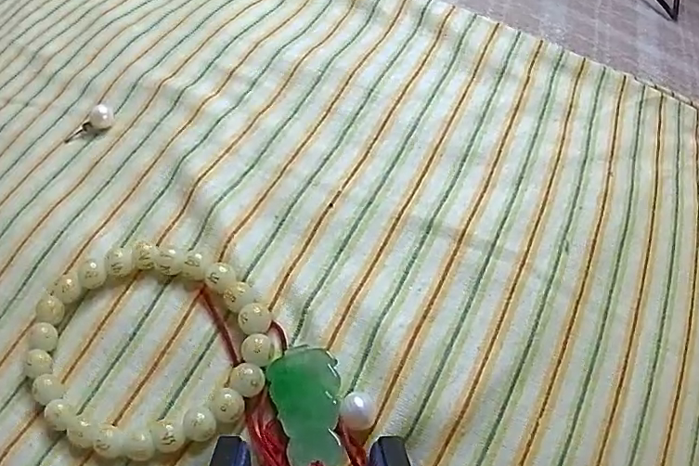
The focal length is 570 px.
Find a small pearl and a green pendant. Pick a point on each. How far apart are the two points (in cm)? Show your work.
Small pearl: pixel (359, 411), depth ~ 12.5 cm
Green pendant: pixel (303, 382), depth ~ 12.6 cm
Difference in the image plane ~ 1.4 cm
Depth difference = 12.6 - 12.5 = 0.1 cm
Straight-line distance = sqrt(difference in the image plane**2 + depth difference**2) = sqrt(1.4**2 + 0.1**2) = 1.4 cm
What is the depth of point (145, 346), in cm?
13.7
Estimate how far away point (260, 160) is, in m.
0.17
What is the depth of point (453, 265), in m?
0.15
